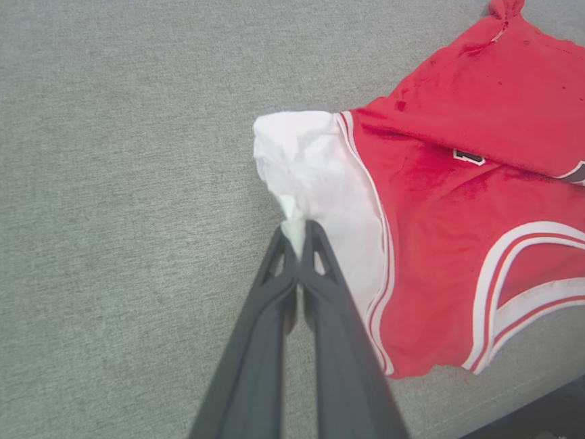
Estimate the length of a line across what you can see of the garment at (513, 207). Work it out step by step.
Real size ≈ 22.6 cm
Edge pixels: (432, 55), (565, 306)
Size in the image = √((565 − 432)² + (306 − 55)²) = 284 px
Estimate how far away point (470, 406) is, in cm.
21.0
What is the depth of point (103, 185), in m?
0.201
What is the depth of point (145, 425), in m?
0.168
